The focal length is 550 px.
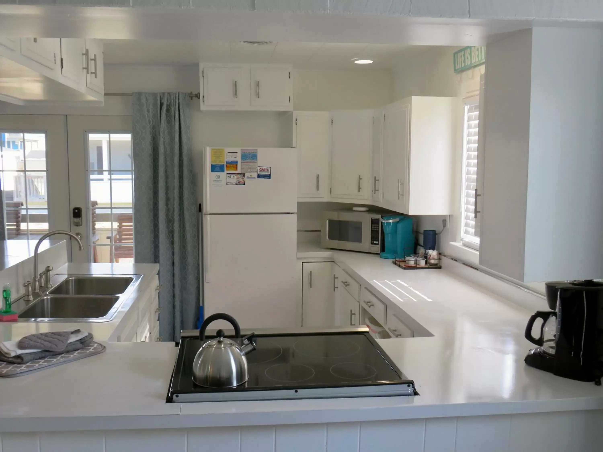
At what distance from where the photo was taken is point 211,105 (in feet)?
14.6

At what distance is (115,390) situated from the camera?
5.16ft

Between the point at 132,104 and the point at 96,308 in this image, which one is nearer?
the point at 96,308

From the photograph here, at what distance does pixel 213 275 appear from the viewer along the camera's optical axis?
4.32 m

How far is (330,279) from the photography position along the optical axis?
175 inches

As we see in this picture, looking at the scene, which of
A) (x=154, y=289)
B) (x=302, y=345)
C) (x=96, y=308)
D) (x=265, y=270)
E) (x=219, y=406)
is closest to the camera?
(x=219, y=406)

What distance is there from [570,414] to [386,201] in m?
2.55

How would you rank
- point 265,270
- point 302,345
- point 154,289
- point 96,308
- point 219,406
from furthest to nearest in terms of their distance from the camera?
1. point 265,270
2. point 154,289
3. point 96,308
4. point 302,345
5. point 219,406

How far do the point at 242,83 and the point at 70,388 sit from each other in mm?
3322

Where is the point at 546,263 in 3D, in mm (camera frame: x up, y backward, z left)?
(-111, -1593, -716)

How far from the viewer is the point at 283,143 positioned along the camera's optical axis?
16.1ft

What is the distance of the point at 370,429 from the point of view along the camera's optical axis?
1.55 meters

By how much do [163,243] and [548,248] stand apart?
11.8 feet

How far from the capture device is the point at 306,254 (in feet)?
14.5

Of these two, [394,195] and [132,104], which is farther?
[132,104]

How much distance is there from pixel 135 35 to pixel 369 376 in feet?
3.98

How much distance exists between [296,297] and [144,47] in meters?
2.23

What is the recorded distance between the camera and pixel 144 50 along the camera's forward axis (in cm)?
407

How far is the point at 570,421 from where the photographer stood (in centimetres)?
160

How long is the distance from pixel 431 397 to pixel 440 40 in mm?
1058

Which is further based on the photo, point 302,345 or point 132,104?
point 132,104

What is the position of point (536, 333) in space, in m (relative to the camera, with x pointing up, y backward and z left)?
(-0.46, -2.32, -1.00)

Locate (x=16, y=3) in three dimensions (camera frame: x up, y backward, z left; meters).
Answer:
(0.54, -1.32, 0.69)
